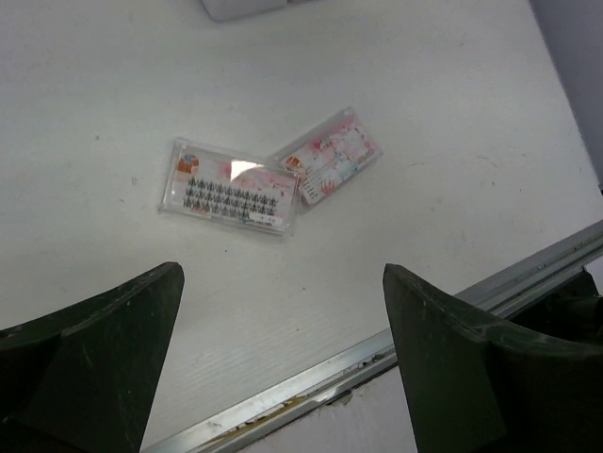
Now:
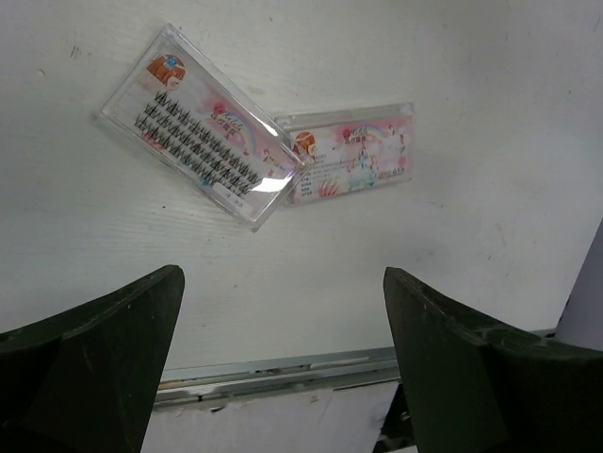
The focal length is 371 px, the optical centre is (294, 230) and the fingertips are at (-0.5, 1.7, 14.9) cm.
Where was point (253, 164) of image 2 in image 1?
[268, 193]
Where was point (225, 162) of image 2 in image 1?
[249, 201]
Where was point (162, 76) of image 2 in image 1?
[186, 169]
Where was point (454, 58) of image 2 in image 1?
[360, 67]
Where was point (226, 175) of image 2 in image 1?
[254, 208]
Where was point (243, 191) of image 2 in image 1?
[271, 214]
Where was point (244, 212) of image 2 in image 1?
[278, 225]
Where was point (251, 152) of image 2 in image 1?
[262, 186]
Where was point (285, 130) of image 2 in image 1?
[276, 162]
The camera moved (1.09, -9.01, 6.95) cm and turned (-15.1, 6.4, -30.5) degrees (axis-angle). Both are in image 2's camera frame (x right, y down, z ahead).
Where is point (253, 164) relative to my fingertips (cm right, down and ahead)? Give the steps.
Same point in image 1: (268, 193)
Lens distortion: small
Without the rotation = (268, 193) rotated by (15.1, -6.4, 30.5) degrees = (276, 72)
Parallax in y = 72 - 164 = -92 px
Pixels from centre = 72 - 230 = -158 px
Depth = (focal length * move down - pixels from centre * move ahead) / parallax = (371 * (-9.01) - (-158) * 6.95) / (-92) = (-3342.71 - (-1098.1)) / (-92) = -2244.61 / (-92) = 24.4 cm
Right of the camera = (x - centre x) * depth / focal length = (253 - 294) * 24.4 / 371 = -2.7 cm
Down from the camera = (y - centre y) * depth / focal length = (164 - 230) * 24.4 / 371 = -4.3 cm
From the fingertips = (right, down, depth) - fingertips = (-2.7, -4.3, 24.4) - (-0.5, 1.7, 14.9) = (-2.2, -6.0, 9.5) cm
Would the fingertips close on that exact spot? no
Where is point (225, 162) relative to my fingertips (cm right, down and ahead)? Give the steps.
Same point in image 1: (249, 201)
Lens distortion: small
Without the rotation = (249, 201) rotated by (15.1, -6.4, 30.5) degrees = (254, 69)
Parallax in y = 69 - 162 = -93 px
Pixels from centre = 69 - 230 = -161 px
Depth = (focal length * move down - pixels from centre * move ahead) / parallax = (371 * (-9.01) - (-161) * 6.95) / (-93) = (-3342.71 - (-1118.95)) / (-93) = -2223.76 / (-93) = 23.9 cm
Right of the camera = (x - centre x) * depth / focal length = (225 - 294) * 23.9 / 371 = -4.4 cm
Down from the camera = (y - centre y) * depth / focal length = (162 - 230) * 23.9 / 371 = -4.4 cm
From the fingertips = (right, down, depth) - fingertips = (-4.4, -4.4, 23.9) - (-0.5, 1.7, 14.9) = (-3.9, -6.1, 9.0) cm
Would the fingertips close on that exact spot? no
